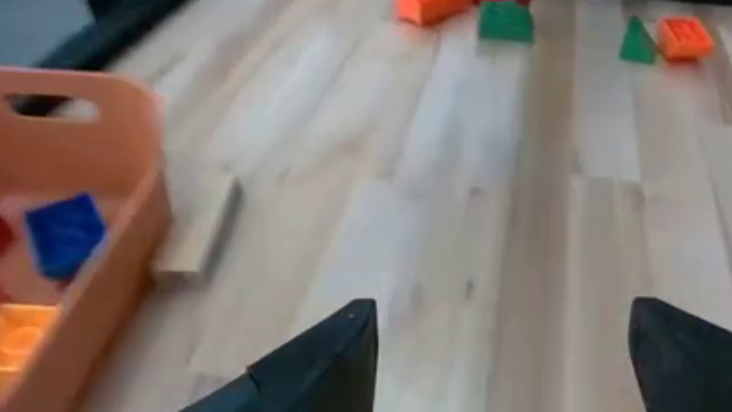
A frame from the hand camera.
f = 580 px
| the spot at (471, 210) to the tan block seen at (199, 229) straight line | 149 mm |
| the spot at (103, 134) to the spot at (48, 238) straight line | 60 mm |
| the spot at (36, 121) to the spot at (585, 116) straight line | 334 mm |
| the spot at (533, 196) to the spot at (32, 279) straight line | 272 mm |
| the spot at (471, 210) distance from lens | 333 mm |
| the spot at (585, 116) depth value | 396 mm |
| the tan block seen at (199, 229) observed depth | 316 mm |
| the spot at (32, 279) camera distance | 314 mm |
